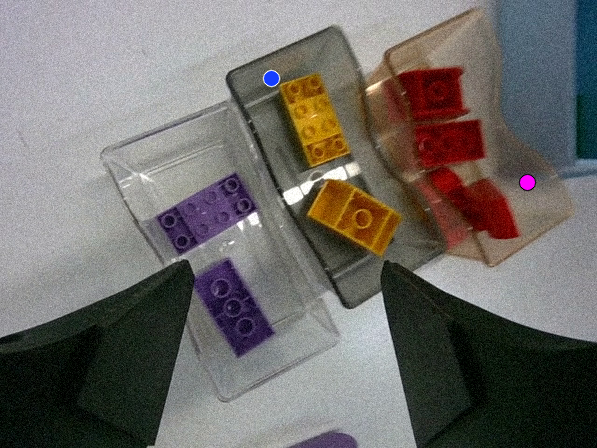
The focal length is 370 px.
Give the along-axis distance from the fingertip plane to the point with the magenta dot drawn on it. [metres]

0.14 m.

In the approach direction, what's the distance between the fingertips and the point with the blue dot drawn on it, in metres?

0.15 m.

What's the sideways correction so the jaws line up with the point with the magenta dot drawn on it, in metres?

Right 0.20 m.

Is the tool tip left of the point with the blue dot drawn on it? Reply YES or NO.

NO.

